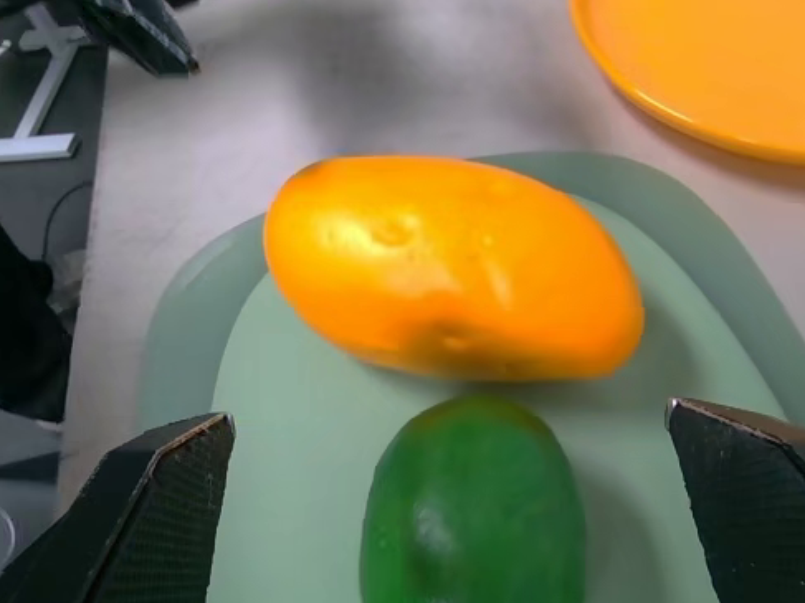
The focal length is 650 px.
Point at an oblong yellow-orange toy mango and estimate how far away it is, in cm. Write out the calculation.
Position in the image: (435, 266)
Edges: (265, 248), (637, 287)
Size in the image = √((637 − 265)² + (287 − 248)²) = 374 px
Real size ≈ 10.3 cm
Distance = focal length × real size ÷ size in the image = 650 × 10.3 ÷ 374 = 17.9 cm
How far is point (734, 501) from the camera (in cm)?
8.3
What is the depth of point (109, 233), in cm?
26.1
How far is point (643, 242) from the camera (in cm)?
22.1
